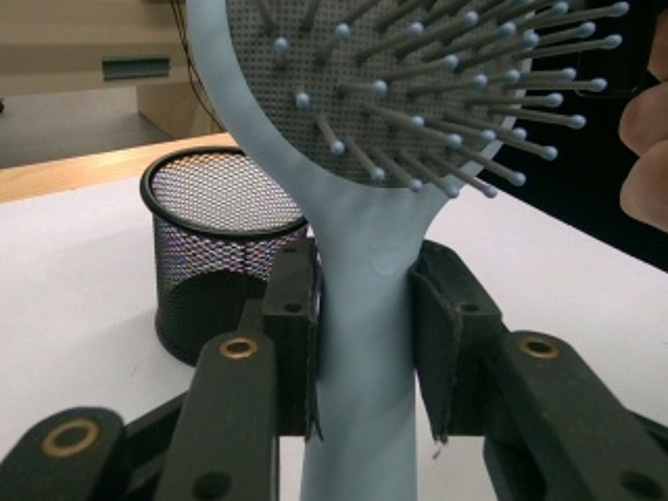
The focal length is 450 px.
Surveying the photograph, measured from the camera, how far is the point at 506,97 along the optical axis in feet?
0.27

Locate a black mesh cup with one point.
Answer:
[222, 251]

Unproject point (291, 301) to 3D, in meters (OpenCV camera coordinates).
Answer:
(-0.008, 0.009, 0.080)

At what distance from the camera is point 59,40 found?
1182mm

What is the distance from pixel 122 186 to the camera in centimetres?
38.8

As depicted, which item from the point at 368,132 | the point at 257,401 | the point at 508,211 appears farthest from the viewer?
the point at 508,211

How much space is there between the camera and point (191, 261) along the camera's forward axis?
209mm

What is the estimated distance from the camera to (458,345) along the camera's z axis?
76 mm

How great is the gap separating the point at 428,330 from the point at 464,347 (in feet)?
0.04

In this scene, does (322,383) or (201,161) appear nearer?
(322,383)

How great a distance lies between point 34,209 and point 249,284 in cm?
22.8

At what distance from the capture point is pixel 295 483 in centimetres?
21.1

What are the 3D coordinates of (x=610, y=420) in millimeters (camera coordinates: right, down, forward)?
(34, 21, 57)

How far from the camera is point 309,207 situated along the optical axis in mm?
87

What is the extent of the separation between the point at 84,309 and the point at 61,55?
4.092ft

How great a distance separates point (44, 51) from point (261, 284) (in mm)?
1320

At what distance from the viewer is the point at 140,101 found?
192.4 cm

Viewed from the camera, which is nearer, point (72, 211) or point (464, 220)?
point (72, 211)
